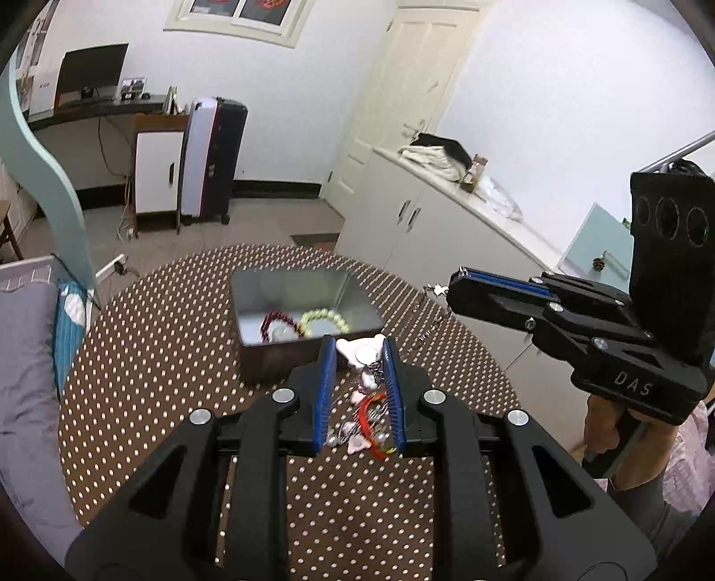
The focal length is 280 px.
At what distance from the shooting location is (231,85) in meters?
1.429

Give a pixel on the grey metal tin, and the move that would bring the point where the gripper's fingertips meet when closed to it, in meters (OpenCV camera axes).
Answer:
(250, 309), offset (-0.122, 0.002, 0.163)

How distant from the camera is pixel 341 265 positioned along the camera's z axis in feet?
1.459

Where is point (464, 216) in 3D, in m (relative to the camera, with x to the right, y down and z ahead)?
(0.398, -0.226, 0.983)

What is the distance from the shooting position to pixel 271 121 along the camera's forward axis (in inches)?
71.24

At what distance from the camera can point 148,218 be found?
131.7cm

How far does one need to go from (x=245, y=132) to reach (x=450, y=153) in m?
1.491

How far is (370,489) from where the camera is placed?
0.188 m

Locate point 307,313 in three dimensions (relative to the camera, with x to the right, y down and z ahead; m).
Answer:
(-0.062, 0.045, 0.327)

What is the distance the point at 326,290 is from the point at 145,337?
216 mm

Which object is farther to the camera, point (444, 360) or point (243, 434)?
point (444, 360)

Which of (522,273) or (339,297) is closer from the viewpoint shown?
(339,297)

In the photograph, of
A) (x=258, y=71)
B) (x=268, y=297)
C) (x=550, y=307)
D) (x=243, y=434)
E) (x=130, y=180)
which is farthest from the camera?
(x=258, y=71)

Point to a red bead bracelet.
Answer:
(274, 317)

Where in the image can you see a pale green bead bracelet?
(324, 314)

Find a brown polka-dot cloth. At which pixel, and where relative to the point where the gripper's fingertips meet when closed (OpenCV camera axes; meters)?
(157, 358), offset (-0.194, 0.044, 0.074)

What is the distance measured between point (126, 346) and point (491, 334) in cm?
104.6

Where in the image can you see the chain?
[427,320]

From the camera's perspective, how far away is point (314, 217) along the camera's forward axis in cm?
213.0

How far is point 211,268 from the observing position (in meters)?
0.330

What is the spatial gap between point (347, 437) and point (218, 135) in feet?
5.109

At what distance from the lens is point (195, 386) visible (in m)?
0.205
